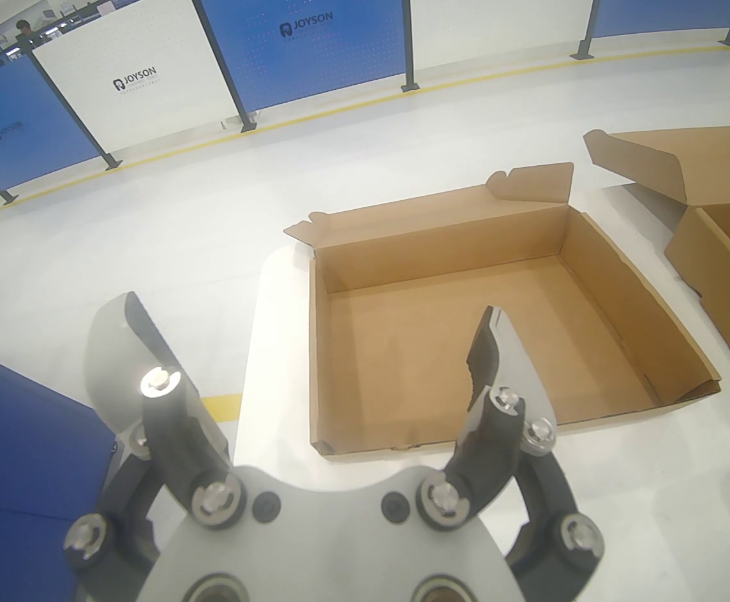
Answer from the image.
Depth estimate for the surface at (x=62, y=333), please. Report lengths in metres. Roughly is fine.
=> 1.49 m
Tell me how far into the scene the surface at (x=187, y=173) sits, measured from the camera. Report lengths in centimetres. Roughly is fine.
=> 245 cm
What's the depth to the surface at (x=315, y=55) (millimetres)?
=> 2433 mm
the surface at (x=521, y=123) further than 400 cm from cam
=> no
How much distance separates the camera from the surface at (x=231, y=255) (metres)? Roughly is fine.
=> 1.69 m
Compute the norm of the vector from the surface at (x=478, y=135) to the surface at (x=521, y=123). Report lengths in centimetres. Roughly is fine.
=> 32 cm
